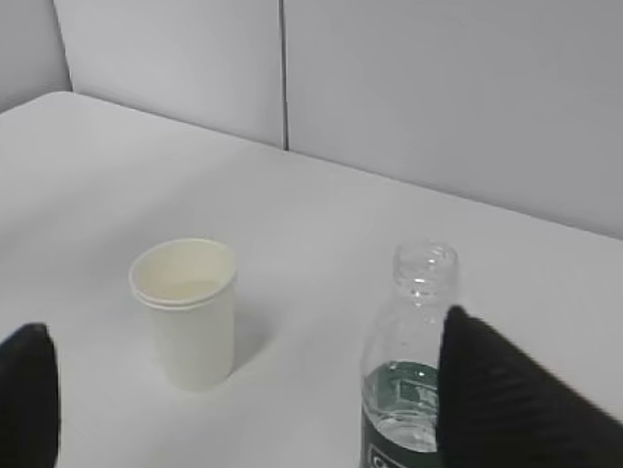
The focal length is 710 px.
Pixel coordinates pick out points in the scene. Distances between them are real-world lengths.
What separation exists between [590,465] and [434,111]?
0.647m

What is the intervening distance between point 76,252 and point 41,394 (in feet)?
1.942

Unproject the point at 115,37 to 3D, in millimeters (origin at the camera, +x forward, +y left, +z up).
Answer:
(909, 256, 257)

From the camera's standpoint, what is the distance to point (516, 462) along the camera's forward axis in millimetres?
94

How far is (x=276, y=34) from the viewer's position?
761 millimetres

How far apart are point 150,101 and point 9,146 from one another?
0.188 m

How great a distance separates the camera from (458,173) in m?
0.724

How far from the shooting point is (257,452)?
46.8 cm

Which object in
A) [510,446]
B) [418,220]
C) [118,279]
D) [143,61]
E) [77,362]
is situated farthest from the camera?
[143,61]

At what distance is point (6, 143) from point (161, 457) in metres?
0.569

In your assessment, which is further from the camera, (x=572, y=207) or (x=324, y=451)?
(x=572, y=207)

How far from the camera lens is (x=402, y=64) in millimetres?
697

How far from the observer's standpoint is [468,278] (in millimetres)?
619

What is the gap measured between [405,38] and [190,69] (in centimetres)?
29.6

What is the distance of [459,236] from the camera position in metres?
0.671

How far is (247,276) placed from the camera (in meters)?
0.629

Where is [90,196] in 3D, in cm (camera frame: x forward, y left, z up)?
(75.8, 24.0, 4.0)

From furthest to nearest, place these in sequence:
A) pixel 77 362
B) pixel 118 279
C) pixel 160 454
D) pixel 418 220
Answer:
pixel 418 220 → pixel 118 279 → pixel 77 362 → pixel 160 454

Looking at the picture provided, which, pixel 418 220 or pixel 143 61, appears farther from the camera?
pixel 143 61

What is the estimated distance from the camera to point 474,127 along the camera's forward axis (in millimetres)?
689

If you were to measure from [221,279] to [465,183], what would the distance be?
0.318 metres

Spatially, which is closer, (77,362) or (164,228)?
(77,362)

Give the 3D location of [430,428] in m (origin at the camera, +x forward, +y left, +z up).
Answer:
(0.365, -0.059, -0.096)
